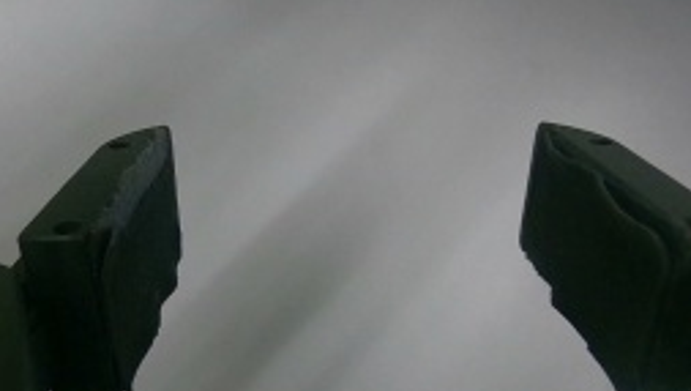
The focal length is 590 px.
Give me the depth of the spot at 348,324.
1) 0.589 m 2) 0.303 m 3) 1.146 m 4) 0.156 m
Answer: 4
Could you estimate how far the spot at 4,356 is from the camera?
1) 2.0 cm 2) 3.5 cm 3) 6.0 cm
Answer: 3
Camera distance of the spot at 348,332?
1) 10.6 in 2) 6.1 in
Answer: 2
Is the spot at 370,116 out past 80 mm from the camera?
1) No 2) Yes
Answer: 2
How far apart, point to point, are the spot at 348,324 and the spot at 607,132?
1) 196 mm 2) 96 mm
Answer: 2
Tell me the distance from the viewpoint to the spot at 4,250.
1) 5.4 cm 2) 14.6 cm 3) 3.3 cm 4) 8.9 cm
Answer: 2
